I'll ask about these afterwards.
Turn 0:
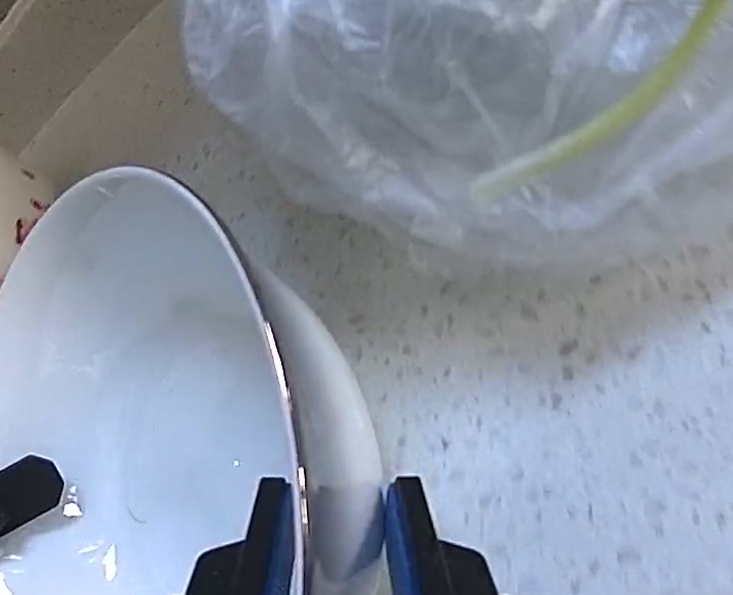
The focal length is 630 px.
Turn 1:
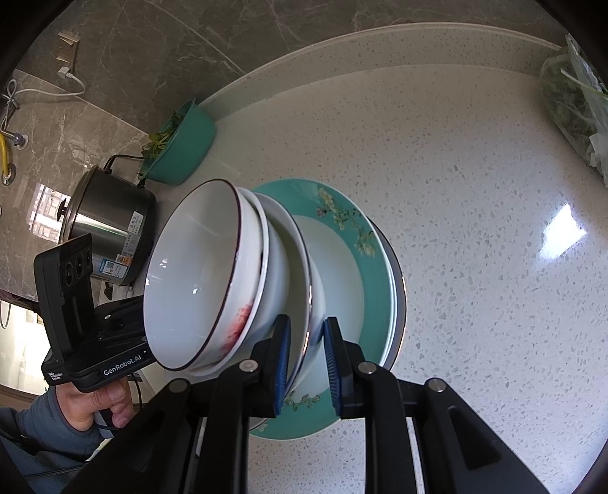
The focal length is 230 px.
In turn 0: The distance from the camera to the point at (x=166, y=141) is 9.5 inches.
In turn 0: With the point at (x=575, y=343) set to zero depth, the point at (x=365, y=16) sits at -1.6 inches.
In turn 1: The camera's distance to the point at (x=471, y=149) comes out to 5.7 inches.
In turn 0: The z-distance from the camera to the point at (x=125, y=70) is 11.0 inches.
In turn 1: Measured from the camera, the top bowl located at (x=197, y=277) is 6.2 inches away.
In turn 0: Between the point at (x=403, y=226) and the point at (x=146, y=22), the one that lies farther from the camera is the point at (x=146, y=22).
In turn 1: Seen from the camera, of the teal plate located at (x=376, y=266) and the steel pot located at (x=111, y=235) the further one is the steel pot.
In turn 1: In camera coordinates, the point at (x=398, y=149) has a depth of 7.3 inches.
